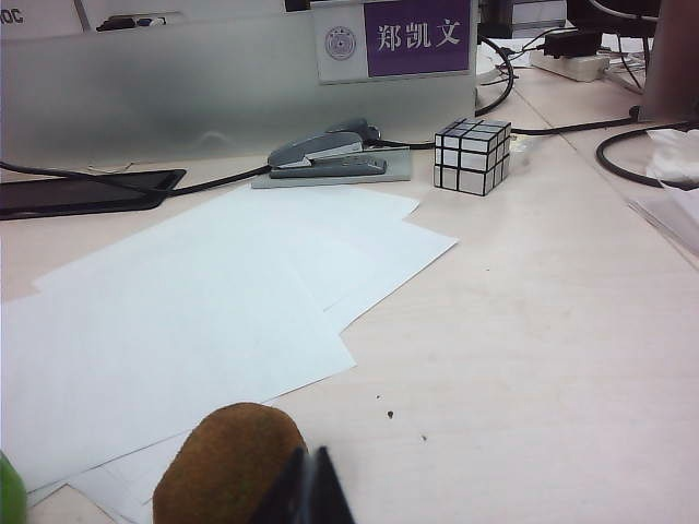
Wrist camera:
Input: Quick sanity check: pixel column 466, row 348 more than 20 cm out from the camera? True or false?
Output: True
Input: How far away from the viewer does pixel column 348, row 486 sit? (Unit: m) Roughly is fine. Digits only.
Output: 0.24
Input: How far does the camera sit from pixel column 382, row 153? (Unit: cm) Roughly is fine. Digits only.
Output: 59
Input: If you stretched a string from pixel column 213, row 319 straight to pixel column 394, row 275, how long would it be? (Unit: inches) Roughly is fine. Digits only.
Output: 6
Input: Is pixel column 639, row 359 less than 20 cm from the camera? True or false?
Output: False
